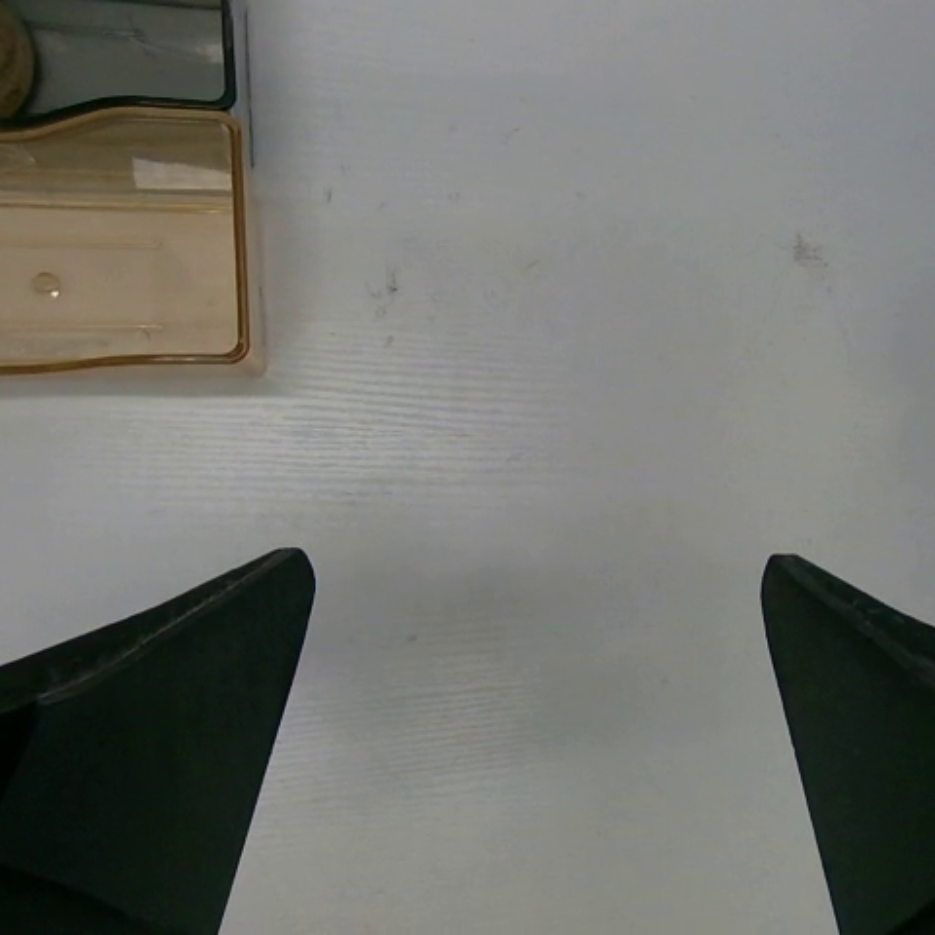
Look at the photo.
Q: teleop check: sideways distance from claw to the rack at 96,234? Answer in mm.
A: Left: 174 mm
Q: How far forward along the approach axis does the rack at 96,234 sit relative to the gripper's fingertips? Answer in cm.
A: 17.1 cm
